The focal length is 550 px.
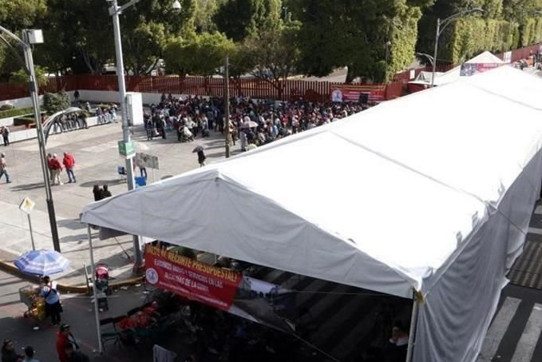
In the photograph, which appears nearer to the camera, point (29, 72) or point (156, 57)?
point (29, 72)

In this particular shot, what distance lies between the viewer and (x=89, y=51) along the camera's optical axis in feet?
159

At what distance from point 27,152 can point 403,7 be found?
27.7 meters

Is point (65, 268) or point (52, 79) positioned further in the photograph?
point (52, 79)

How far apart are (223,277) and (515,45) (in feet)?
268

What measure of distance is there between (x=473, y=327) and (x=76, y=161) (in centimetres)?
2149

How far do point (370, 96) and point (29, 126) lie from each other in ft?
75.3

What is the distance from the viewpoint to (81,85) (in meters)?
48.1

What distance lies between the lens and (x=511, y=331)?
11.5m

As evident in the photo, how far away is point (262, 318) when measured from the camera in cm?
917

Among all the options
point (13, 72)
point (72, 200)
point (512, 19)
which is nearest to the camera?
point (72, 200)

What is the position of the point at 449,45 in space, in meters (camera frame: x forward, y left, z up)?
(56.30, -17.71, 13.43)

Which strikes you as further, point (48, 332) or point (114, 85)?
point (114, 85)

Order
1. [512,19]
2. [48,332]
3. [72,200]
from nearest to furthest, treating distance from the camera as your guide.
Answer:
1. [48,332]
2. [72,200]
3. [512,19]

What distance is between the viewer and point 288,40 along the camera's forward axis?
42.8 m

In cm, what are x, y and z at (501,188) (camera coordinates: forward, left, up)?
(1138, -467, -17)

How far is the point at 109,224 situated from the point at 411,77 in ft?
140

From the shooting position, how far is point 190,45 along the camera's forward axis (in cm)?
4376

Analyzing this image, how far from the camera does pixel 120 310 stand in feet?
40.7

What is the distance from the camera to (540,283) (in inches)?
540

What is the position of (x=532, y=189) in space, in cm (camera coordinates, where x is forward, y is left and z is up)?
(1584, -733, -27)

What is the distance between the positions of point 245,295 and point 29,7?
4334 centimetres

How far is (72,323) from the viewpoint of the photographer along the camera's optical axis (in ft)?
38.7
